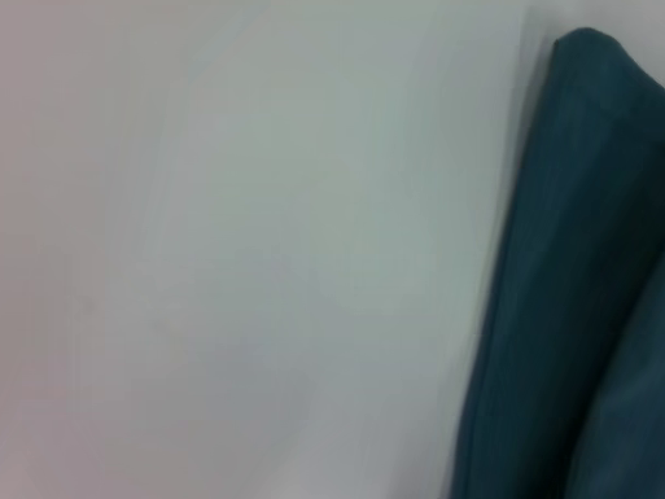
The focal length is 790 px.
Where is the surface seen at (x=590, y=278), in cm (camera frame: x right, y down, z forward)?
(8.1, 0.9, 24.8)

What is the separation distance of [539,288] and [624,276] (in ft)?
0.116

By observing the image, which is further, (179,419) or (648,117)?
(648,117)

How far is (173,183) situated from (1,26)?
5.1 cm

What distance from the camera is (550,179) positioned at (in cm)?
24.9

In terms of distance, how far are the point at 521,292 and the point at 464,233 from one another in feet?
0.081

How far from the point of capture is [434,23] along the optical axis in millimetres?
242

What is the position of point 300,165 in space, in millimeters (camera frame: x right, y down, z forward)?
(-9, -22, 209)

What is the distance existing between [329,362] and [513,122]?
102 millimetres

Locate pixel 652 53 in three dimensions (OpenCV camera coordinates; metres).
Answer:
(0.117, -0.072, 0.289)

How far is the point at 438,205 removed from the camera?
0.229 m

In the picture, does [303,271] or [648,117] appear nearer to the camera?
[303,271]

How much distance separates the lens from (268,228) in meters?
0.201

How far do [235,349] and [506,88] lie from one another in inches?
4.89

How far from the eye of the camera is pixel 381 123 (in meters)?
0.225

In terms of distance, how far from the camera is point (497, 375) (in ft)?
0.737

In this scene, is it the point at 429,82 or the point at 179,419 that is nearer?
the point at 179,419

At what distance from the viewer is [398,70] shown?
23.1cm

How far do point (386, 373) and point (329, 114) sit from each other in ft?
0.237

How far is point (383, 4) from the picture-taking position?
234 mm

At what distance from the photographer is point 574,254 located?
247 mm
